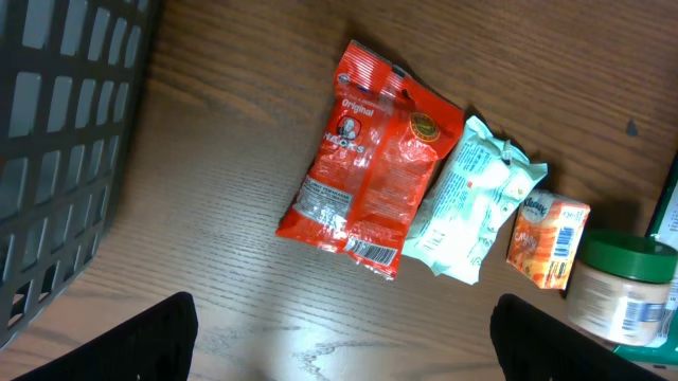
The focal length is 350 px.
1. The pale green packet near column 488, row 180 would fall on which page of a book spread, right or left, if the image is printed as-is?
right
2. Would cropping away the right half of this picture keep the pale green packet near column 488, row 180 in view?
no
